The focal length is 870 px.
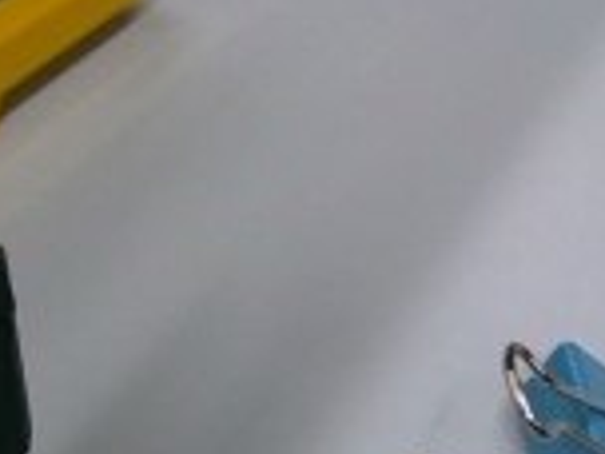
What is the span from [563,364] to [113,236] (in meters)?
0.116

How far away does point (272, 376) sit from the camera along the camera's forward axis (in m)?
0.188

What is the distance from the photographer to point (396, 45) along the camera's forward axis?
10.64 inches

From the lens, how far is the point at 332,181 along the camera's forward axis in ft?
0.756

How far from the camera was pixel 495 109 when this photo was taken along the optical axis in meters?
0.246

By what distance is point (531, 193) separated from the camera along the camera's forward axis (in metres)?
0.222

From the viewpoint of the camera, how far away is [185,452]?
0.581 ft

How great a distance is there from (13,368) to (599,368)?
11.8cm

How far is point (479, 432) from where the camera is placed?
0.175 metres

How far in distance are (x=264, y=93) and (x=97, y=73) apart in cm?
5.2

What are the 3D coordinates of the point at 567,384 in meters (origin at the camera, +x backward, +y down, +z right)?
(-0.159, 0.030, 0.050)

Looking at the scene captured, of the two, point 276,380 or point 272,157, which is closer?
point 276,380

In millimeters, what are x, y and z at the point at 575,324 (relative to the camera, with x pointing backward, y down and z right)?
(-192, 22, 62)

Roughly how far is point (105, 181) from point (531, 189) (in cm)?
11.3

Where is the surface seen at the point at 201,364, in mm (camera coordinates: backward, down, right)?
(-192, 30, -22)

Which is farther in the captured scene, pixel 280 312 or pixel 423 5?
pixel 423 5

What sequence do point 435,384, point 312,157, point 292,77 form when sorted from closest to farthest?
point 435,384
point 312,157
point 292,77

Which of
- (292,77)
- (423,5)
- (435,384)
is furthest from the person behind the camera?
(423,5)

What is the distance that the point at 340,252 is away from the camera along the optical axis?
212 millimetres

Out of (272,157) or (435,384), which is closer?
(435,384)

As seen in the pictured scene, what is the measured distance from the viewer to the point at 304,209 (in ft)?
0.733

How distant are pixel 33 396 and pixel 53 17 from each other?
11.6cm
